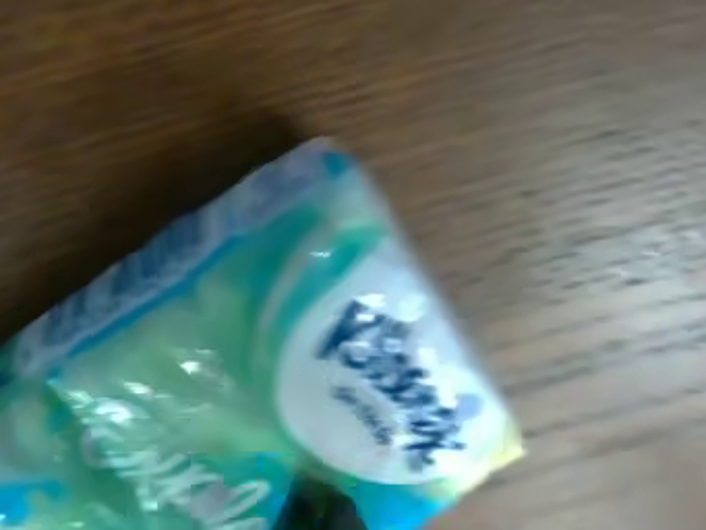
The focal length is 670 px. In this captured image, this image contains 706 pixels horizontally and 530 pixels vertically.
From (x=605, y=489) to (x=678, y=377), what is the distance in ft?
0.093

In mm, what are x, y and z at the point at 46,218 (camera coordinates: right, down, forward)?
(-43, -7, 93)

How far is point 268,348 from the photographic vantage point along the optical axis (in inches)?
3.00

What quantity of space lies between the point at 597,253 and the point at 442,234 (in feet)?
0.096

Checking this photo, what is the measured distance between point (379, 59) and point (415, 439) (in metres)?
0.052

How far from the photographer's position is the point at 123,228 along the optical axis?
9.6cm

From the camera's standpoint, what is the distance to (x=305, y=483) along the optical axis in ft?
0.275

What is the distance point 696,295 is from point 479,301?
4.3cm

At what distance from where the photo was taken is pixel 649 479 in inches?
5.64

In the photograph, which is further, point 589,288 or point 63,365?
point 589,288

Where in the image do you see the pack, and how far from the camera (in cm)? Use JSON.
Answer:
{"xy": [197, 408], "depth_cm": 7.9}

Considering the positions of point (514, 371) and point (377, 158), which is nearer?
point (377, 158)

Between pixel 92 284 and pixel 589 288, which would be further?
pixel 589 288

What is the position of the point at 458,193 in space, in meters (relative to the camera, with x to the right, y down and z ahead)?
(0.016, -0.011, 0.107)

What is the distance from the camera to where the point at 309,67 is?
94 millimetres

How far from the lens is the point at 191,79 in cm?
9.1

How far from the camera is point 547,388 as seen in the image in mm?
126

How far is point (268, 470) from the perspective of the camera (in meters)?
0.082
